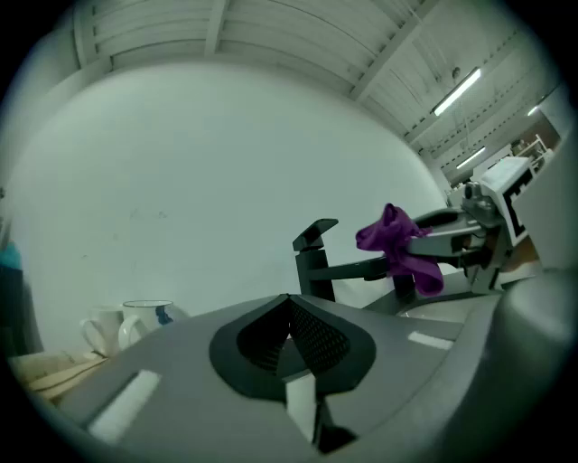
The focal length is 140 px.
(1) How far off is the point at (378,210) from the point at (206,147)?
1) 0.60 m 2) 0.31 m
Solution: 1
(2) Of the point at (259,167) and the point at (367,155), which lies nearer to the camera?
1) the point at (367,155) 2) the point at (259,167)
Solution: 2
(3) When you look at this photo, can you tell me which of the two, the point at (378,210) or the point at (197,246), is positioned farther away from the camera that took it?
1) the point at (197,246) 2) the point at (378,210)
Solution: 2
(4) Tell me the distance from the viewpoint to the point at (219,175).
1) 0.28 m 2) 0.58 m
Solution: 1
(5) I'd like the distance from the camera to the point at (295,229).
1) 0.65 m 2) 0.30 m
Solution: 2
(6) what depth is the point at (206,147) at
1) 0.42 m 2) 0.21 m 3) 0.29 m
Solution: 3
